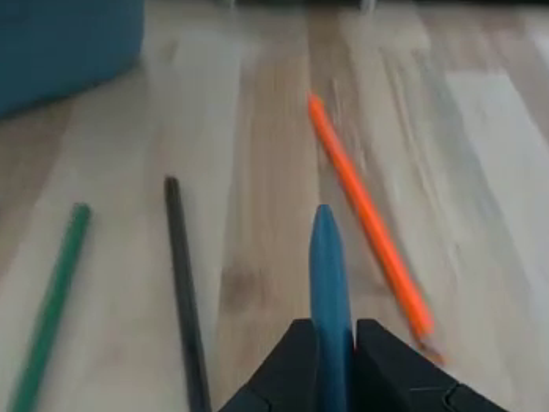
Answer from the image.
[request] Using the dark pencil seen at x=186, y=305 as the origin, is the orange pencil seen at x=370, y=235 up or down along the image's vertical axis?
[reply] up
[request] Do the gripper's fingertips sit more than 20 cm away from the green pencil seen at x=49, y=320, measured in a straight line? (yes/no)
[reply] No
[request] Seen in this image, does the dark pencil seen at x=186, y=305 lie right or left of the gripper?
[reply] left
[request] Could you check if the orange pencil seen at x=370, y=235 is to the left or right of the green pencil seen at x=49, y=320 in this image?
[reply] right
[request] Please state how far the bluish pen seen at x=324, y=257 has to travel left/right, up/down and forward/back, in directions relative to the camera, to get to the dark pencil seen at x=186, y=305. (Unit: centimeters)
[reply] 4.8 to the left, 2.0 down, 8.0 forward
